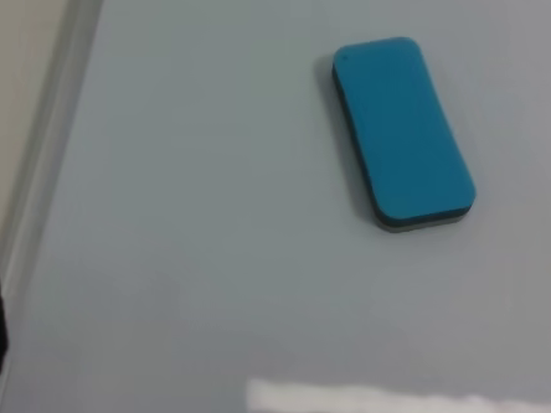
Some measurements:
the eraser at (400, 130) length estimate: 11 centimeters
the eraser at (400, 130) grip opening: 5 centimeters
